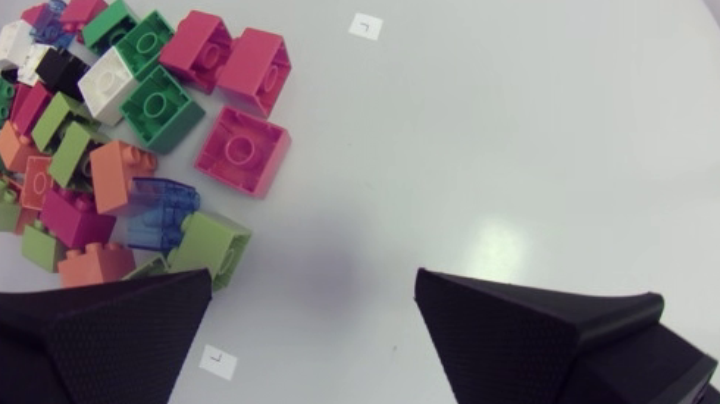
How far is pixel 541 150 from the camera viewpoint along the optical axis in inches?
6.59

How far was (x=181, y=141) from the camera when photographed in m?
0.154

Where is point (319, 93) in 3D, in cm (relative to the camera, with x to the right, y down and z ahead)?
(-2.0, -5.5, 16.1)

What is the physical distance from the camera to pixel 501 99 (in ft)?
0.551

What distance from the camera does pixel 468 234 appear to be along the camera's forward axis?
0.160 meters

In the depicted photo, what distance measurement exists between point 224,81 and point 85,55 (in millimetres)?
138

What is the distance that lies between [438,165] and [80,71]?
0.686 ft

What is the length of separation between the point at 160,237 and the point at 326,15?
0.143 m

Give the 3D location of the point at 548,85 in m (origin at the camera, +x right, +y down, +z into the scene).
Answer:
(0.117, -0.068, 0.171)

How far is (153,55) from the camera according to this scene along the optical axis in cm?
13.9

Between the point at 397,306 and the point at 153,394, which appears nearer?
the point at 153,394

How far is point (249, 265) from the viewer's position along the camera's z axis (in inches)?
5.98

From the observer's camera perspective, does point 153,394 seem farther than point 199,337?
No

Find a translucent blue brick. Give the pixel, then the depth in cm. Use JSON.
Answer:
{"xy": [162, 202], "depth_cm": 12.2}

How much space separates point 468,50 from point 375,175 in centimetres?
9.1

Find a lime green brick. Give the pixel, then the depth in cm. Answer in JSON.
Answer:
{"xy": [209, 249], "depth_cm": 12.1}

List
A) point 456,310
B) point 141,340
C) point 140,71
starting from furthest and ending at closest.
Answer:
point 140,71
point 456,310
point 141,340

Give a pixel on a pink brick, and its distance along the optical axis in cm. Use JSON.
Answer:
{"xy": [243, 150], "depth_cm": 14.2}

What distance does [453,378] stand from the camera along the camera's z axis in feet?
0.270

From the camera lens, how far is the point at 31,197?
0.407ft
